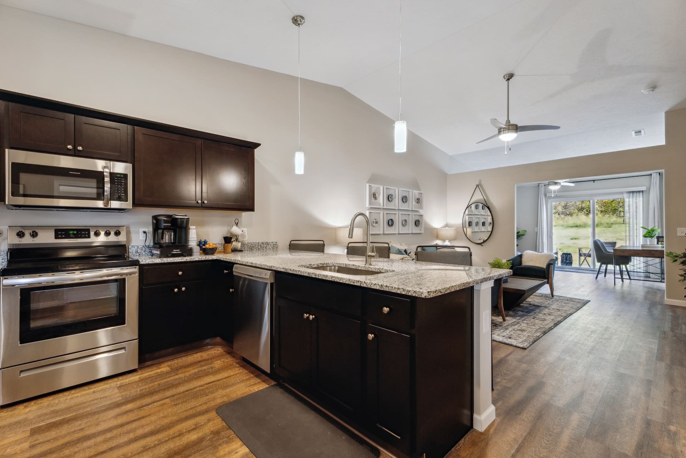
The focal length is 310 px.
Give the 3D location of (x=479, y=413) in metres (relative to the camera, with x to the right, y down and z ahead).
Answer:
(0.80, 1.08, 1.81)

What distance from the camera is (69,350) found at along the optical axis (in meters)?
2.30

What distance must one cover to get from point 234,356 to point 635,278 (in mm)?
9149

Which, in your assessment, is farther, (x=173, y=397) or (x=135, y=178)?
(x=135, y=178)

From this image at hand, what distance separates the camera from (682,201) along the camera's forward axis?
4.63 meters

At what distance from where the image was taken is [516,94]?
4668 mm

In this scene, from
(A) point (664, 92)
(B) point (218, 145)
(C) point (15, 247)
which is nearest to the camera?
(C) point (15, 247)

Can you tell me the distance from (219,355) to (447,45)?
436 cm

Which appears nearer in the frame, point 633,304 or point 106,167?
point 106,167

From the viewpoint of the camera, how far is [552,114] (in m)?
5.16

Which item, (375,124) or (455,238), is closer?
(375,124)

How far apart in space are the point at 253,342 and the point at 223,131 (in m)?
2.60

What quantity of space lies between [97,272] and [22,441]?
108 cm

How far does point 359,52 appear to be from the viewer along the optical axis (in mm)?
3953

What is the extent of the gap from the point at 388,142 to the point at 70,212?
16.6ft

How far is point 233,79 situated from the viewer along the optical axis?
3883 millimetres

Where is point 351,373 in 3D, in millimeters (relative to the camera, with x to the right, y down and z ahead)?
(45, 815, 1731)

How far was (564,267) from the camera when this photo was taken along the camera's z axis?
30.3ft

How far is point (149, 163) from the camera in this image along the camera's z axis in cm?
291

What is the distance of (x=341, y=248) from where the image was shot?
5.25 m

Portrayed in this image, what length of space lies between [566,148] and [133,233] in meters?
8.15

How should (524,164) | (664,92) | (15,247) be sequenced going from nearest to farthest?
(15,247), (664,92), (524,164)

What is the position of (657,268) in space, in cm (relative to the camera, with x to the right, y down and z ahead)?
(767, 95, 749)
